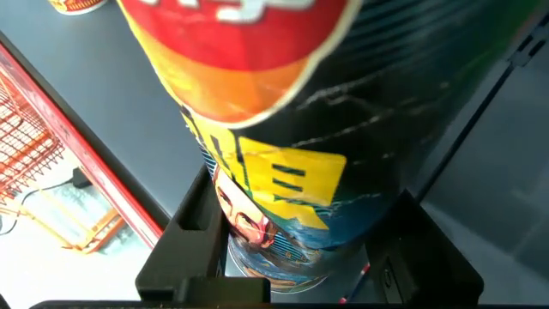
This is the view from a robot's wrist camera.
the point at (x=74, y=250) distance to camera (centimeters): 105.4
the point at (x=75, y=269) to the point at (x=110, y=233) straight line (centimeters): 17.2
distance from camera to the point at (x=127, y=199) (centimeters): 21.0
